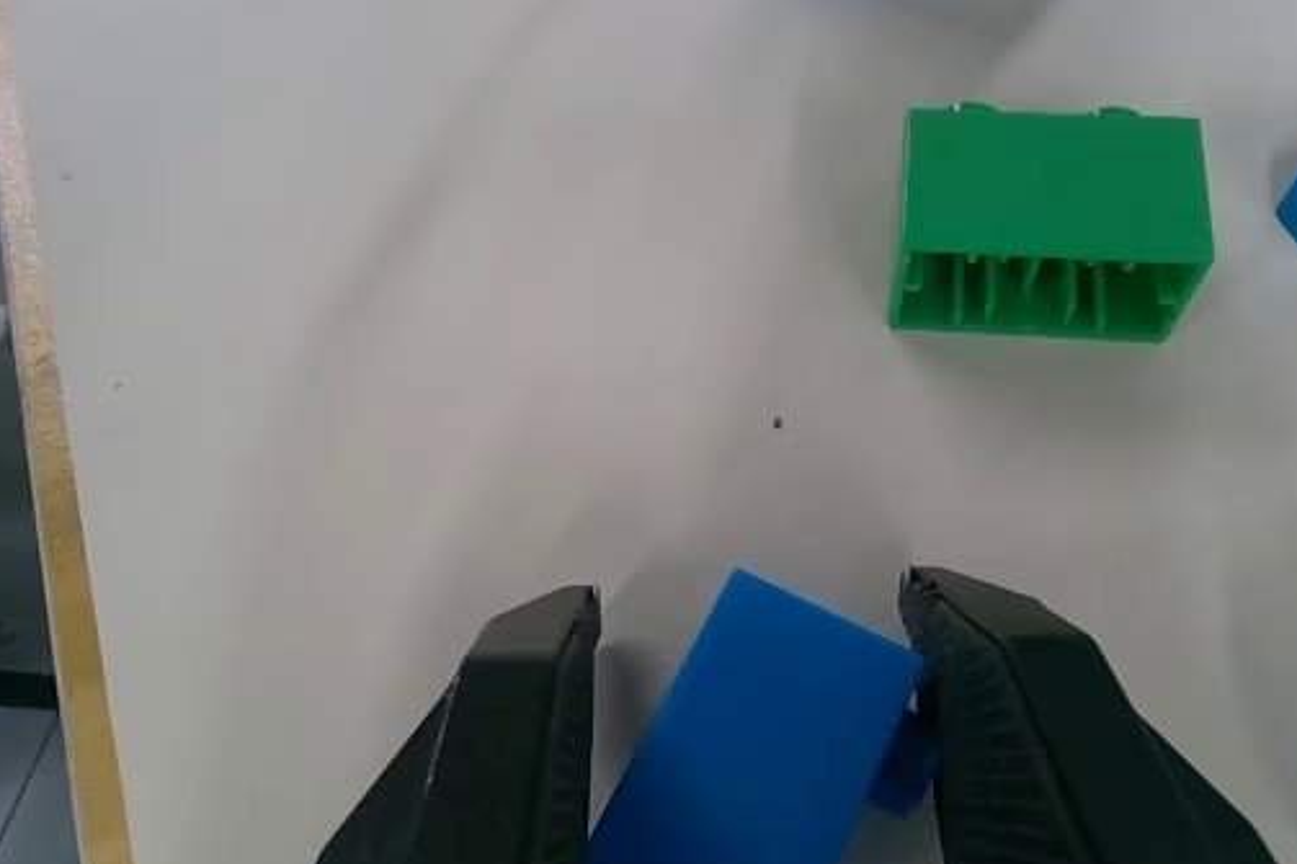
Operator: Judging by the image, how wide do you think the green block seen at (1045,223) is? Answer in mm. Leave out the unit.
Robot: 32
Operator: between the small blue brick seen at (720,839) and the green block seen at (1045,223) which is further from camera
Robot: green block
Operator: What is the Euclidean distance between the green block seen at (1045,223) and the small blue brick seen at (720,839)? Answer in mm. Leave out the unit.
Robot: 71
